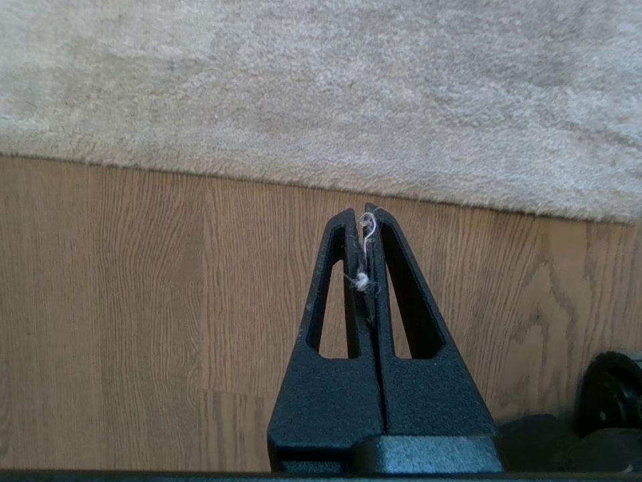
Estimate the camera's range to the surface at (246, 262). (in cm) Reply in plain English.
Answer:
Along the camera's viewing axis, the surface at (246, 262) is 52.1 centimetres out.
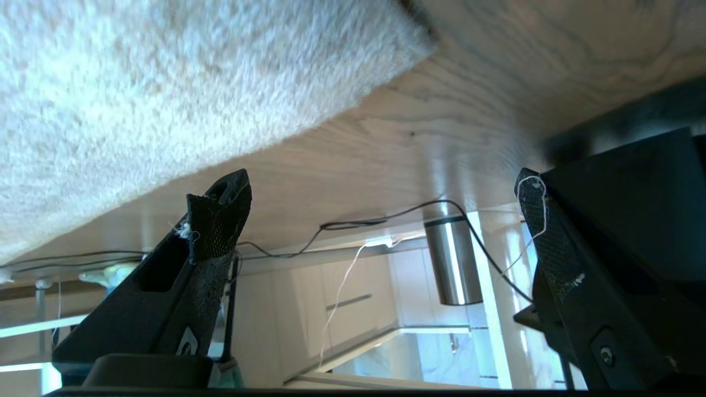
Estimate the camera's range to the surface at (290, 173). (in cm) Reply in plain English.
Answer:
Along the camera's viewing axis, the surface at (290, 173) is 42.7 centimetres out.
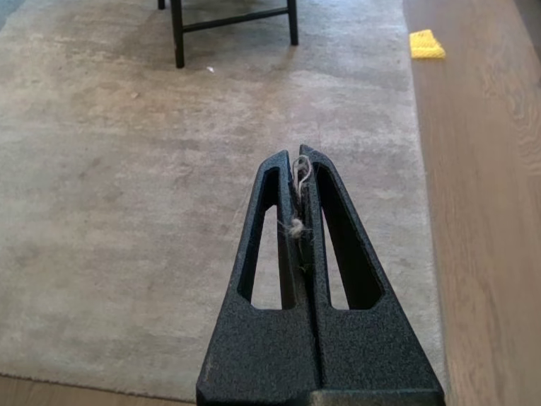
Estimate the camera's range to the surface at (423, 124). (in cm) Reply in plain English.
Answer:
Along the camera's viewing axis, the surface at (423, 124) is 134.1 centimetres out.
